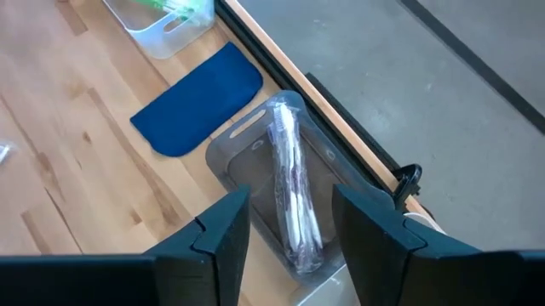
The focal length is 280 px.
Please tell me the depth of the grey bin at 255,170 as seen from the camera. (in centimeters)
39.0

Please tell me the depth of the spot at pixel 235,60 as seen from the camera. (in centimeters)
43.5

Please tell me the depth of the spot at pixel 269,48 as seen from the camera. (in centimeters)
42.9

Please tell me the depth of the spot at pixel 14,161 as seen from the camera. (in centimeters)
40.0

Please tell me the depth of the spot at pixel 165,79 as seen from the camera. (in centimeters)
43.1

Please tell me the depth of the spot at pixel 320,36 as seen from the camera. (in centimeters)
139.7

